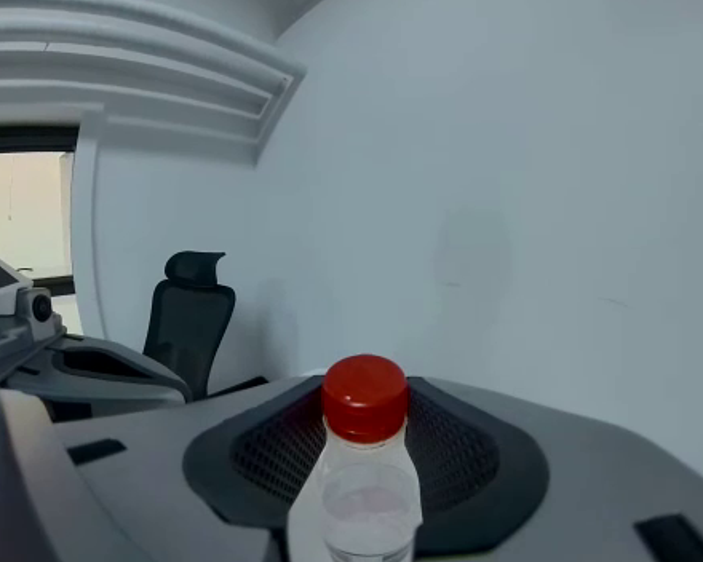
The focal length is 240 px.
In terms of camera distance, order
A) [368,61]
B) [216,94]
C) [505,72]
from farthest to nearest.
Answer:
1. [216,94]
2. [368,61]
3. [505,72]

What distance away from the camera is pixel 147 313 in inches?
43.24

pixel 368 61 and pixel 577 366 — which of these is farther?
pixel 368 61

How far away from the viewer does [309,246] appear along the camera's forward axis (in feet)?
3.647

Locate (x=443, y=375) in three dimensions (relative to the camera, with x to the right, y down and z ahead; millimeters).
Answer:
(296, 318, 745)

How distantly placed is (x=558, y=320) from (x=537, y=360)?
4.97 inches

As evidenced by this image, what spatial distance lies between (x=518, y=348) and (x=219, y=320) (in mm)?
1033

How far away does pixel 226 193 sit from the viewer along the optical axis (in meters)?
1.328

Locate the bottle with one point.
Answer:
(369, 487)

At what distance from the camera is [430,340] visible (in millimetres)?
763

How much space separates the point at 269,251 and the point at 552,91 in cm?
142.6

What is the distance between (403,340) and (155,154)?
1.509m

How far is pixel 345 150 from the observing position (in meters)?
0.880

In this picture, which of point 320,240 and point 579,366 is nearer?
point 579,366

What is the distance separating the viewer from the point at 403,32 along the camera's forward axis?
2.004 ft

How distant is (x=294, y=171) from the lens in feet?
3.658

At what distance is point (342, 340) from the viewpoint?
1.050 meters

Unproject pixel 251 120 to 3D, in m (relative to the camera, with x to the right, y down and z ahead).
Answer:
(-0.657, -1.004, 1.299)
